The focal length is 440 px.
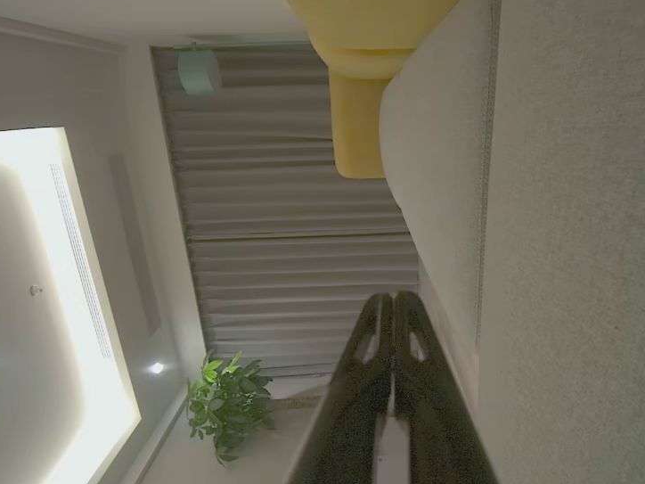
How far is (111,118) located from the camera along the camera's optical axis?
12.176 feet

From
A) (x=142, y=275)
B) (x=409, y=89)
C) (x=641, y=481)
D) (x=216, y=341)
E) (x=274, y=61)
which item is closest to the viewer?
(x=641, y=481)

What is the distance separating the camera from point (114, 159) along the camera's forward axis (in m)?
3.702

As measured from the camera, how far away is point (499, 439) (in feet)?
1.100

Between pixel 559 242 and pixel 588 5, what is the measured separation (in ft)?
0.391

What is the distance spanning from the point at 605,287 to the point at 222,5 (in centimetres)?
252.2

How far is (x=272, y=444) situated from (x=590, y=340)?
145.33 inches

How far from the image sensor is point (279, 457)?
332.4 centimetres

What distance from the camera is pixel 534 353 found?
264mm

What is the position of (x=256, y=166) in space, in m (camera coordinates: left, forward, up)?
(0.554, 3.931, 0.644)

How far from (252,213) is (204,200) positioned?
423 mm

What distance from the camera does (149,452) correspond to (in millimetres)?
3567

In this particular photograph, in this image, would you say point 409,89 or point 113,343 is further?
point 113,343

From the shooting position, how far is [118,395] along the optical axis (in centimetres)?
341.1

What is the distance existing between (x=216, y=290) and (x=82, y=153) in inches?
62.35

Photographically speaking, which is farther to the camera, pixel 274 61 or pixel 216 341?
pixel 216 341

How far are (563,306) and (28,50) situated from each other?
11.249 feet

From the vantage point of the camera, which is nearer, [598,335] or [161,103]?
[598,335]

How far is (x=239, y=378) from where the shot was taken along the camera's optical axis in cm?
364.3

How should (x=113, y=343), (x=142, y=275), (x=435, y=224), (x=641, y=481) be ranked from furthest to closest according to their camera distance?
(x=142, y=275) > (x=113, y=343) > (x=435, y=224) > (x=641, y=481)

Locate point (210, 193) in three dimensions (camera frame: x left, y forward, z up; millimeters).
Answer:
(958, 4042, 413)

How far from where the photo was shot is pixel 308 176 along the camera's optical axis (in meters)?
3.909

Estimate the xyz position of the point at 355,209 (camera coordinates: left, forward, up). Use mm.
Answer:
(-303, 3942, 294)
